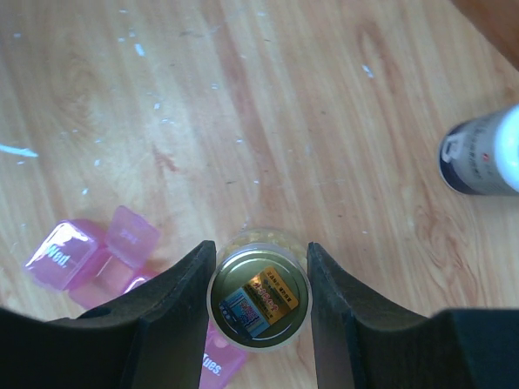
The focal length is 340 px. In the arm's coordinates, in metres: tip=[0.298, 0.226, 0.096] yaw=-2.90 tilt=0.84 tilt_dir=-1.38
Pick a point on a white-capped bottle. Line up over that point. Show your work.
White-capped bottle: at (502, 152)
Going straight down, the gripper lands at: (261, 251)
Error right in the picture: about 0.121 m
Error up in the picture: about 0.046 m
Picture right, in the arm's axes = (cos(yaw), sin(yaw)) = (cos(-2.90), sin(-2.90)) = (-0.971, -0.239)
Picture up, in the arm's axes = (-sin(yaw), cos(yaw)) = (0.239, -0.971)
Move = error right * picture right + error up * picture up = 0.121 * (-0.971, -0.239) + 0.046 * (0.239, -0.971) = (-0.106, -0.074) m
Target = tip + move = (0.298, 0.226) + (-0.106, -0.074) = (0.192, 0.152) m
Distance to move = sqrt((-0.106)^2 + (-0.074)^2) = 0.129 m
Lined up to begin with (within 0.02 m)? 0.129 >= 0.02, so no
